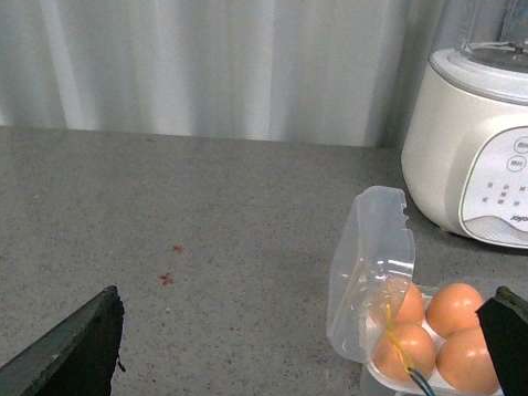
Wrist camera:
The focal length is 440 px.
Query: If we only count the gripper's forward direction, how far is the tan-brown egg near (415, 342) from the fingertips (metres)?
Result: 0.128m
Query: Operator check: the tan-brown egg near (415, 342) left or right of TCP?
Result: right
